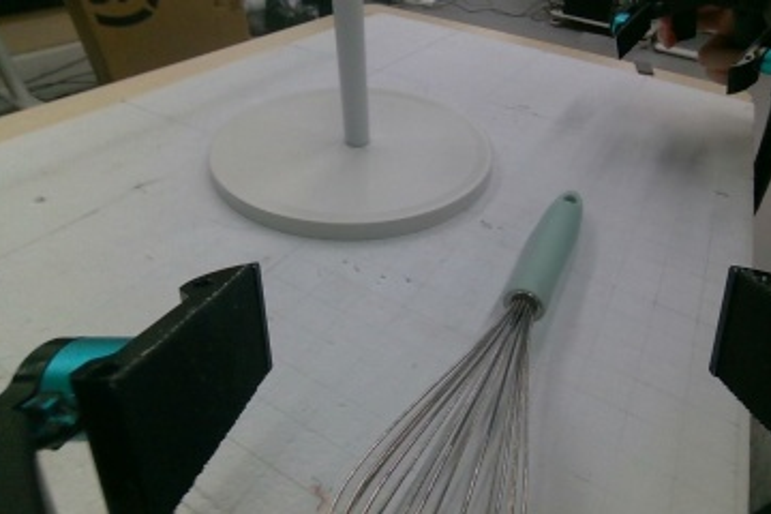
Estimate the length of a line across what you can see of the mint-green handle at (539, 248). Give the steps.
True size: about 2.5 cm
Opposite edges: (525, 242), (566, 260)
Size in pixels = sqrt((566 - 525)^2 + (260 - 242)^2) = 45 px
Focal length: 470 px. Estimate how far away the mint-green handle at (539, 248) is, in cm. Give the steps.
Distance from the camera = focal length * true size / size in pixels = 470 * 2.5 / 45 = 26.1 cm
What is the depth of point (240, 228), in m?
0.284
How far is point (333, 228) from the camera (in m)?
0.279
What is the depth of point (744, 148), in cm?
43.3
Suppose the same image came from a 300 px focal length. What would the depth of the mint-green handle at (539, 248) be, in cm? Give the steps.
Distance from the camera = focal length * true size / size in pixels = 300 * 2.5 / 45 = 16.7 cm
